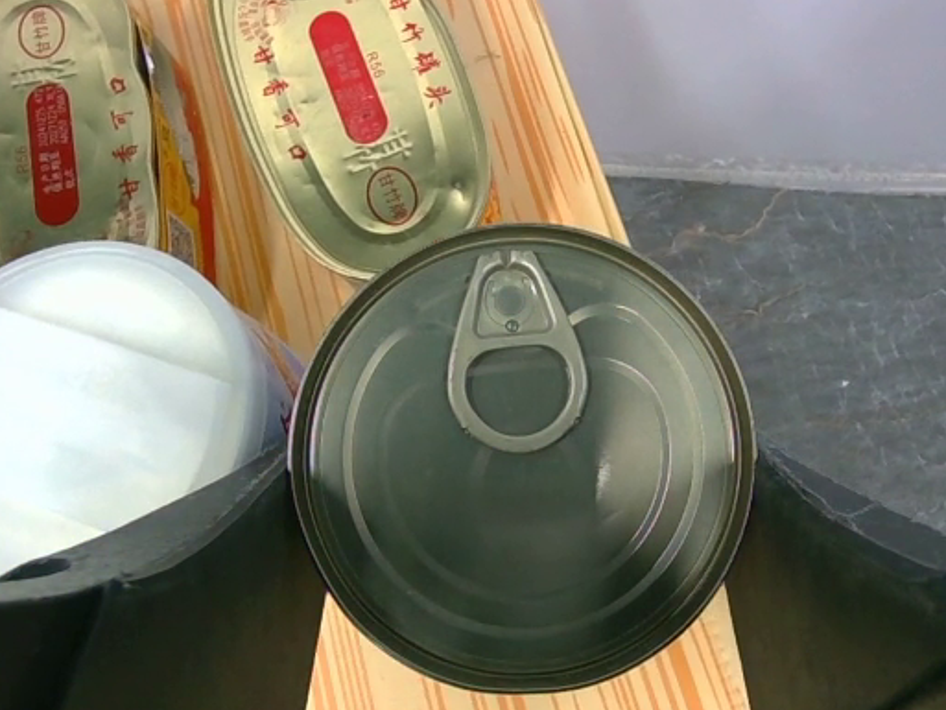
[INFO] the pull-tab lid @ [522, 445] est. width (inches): 2.9
